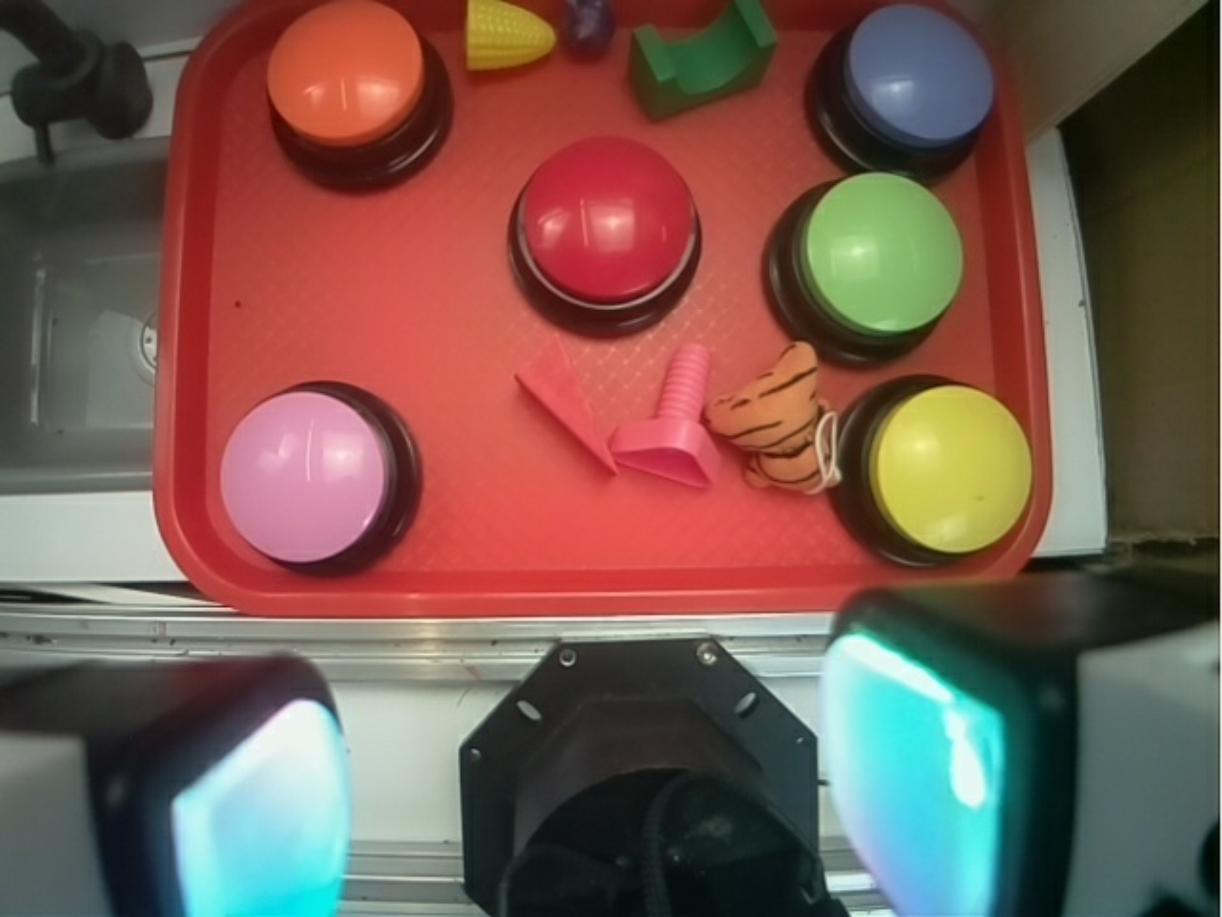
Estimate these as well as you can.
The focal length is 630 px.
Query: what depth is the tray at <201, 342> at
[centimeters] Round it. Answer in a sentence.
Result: From the viewpoint of this photo, the tray at <201, 342> is 28 cm away.
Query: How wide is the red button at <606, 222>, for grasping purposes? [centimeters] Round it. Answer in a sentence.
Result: The width across the red button at <606, 222> works out to 8 cm.
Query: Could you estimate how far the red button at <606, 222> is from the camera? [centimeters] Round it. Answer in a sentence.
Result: The z-distance from the camera to the red button at <606, 222> is 26 cm.
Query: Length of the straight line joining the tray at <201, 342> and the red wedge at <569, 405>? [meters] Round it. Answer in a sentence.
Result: The actual distance between the tray at <201, 342> and the red wedge at <569, 405> is close to 0.18 m.
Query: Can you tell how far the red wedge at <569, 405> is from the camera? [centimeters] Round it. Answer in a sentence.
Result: The z-distance from the camera to the red wedge at <569, 405> is 26 cm.
